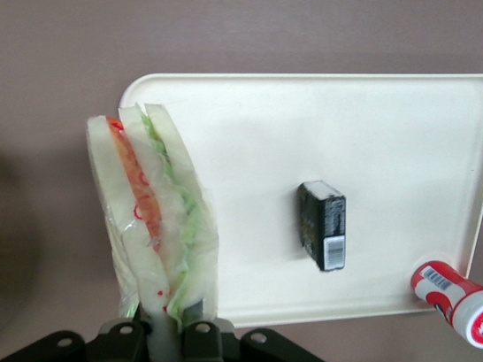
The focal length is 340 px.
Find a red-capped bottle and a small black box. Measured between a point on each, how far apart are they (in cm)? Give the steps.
Red-capped bottle: pixel (460, 304), depth ≈ 34.1 cm
Small black box: pixel (322, 223), depth ≈ 31.2 cm
Offset in the image plane ≈ 17.0 cm
Depth offset = 34.1 − 31.2 = 2.9 cm
Total distance = √(offset in the image plane² + depth offset²) = √(17.0² + 2.9²) = 17.2 cm
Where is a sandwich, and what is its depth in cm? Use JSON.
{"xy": [156, 216], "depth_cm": 17.1}
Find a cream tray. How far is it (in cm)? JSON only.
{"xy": [388, 141], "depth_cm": 34.8}
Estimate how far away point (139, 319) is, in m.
0.126
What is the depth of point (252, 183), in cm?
34.5
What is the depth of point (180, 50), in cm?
30.4
